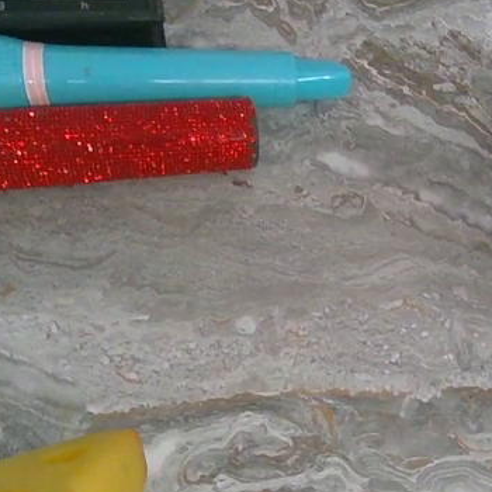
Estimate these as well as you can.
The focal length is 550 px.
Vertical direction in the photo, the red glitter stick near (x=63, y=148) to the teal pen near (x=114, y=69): up.
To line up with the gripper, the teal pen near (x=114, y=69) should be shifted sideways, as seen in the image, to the right.
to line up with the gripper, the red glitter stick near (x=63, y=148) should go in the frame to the right.
